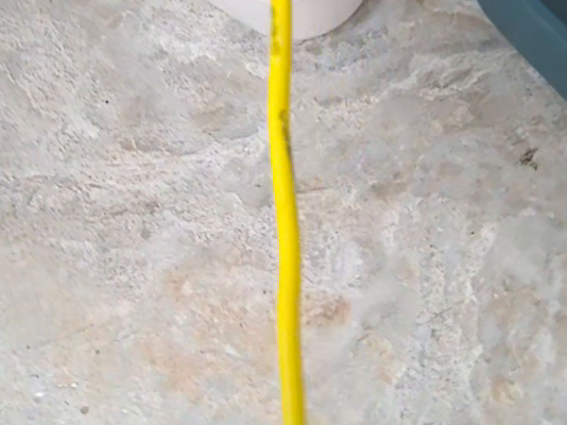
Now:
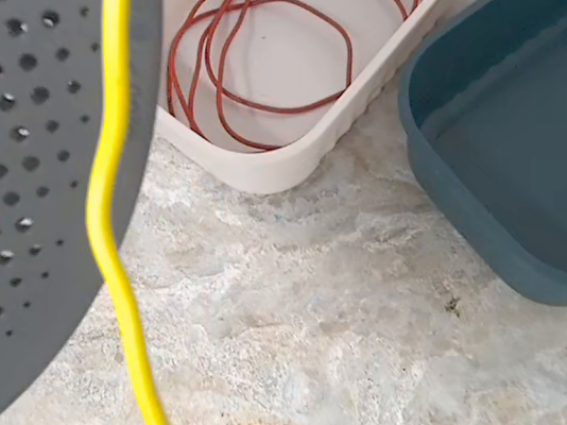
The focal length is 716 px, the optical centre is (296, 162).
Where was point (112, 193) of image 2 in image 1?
moved
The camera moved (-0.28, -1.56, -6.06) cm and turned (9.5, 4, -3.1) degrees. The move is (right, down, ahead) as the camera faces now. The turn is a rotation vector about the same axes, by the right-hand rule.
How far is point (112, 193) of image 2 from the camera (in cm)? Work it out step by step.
Same point in image 1: it moved, so can't triangulate
Depth by eye ≈ 9.3 cm
